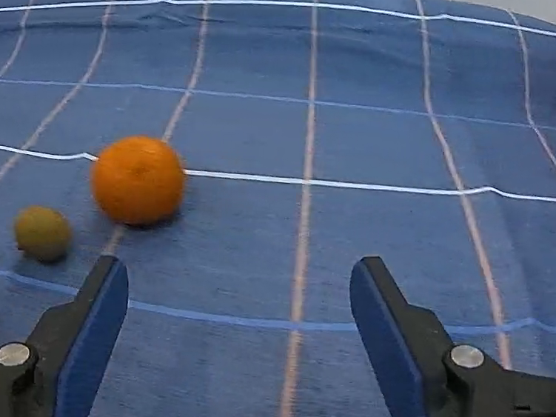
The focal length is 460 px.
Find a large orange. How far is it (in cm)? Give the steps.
Location: (138, 175)
Endpoints: (92, 180), (184, 180)
Apparent size = 184 - 92 = 92 px
True size ~ 4.5 cm
Depth = focal length * true size / apparent size = 460 * 4.5 / 92 = 22.5 cm
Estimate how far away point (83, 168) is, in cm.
25.5
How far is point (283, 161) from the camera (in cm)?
26.2
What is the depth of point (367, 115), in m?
0.307
